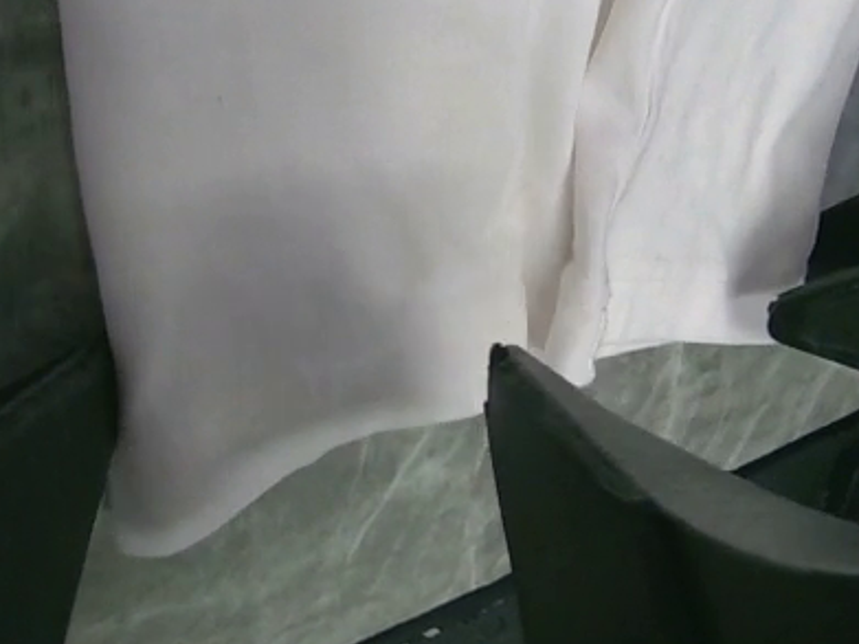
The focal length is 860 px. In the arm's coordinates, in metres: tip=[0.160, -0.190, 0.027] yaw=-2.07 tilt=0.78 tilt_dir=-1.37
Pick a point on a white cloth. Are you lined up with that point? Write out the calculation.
White cloth: at (469, 25)
Spot straight below the gripper: (255, 328)
Gap right in the picture ~ 0.054 m
Gap up in the picture ~ 0.050 m
Picture right, in the arm's axes = (cos(yaw), sin(yaw)) = (cos(-2.07), sin(-2.07)) = (-0.479, -0.878)
Picture up, in the arm's axes = (-sin(yaw), cos(yaw)) = (0.878, -0.479)
Move = gap right * picture right + gap up * picture up = 0.054 * (-0.479, -0.878) + 0.050 * (0.878, -0.479) = (0.018, -0.071) m
New position = tip + move = (0.160, -0.190) + (0.018, -0.071) = (0.178, -0.261) m
Distance to move = sqrt(0.018**2 + (-0.071)**2) = 0.073 m
Lined up (within 0.02 m)? 0.073 >= 0.02, so no
